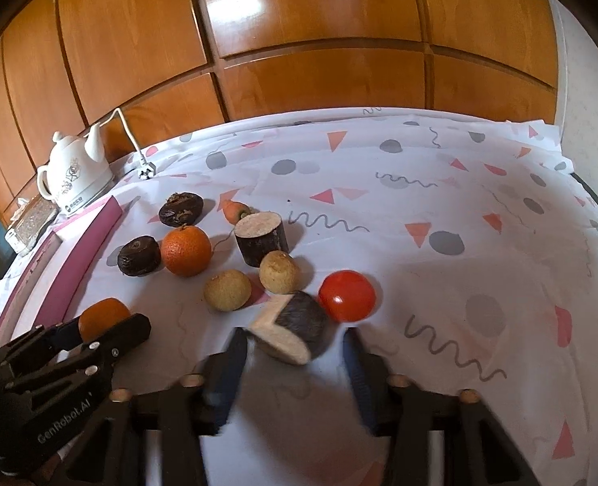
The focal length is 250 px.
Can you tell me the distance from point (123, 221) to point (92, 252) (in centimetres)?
6.2

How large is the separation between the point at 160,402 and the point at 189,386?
1.2cm

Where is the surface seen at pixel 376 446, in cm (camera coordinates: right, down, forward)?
(3.5, 8.7, 7.8)

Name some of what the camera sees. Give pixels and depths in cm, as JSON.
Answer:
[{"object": "tilted dark-skinned cut chunk", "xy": [292, 328], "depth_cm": 10.2}, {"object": "red tomato", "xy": [346, 296], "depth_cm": 12.3}]

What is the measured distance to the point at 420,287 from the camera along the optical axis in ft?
0.463

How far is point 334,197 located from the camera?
0.232 m

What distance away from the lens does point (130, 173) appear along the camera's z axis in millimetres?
441

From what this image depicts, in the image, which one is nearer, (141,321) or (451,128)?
(141,321)

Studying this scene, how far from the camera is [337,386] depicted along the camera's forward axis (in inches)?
4.12

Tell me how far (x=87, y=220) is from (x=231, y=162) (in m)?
0.247

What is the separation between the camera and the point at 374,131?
0.291m

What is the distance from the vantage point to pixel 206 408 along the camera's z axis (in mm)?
62

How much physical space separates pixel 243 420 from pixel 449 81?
0.557m

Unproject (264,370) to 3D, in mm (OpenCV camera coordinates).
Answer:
(-18, 65, 115)

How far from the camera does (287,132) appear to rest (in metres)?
0.380

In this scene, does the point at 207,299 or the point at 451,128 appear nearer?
the point at 207,299

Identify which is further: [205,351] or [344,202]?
[344,202]

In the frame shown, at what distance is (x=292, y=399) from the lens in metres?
0.102
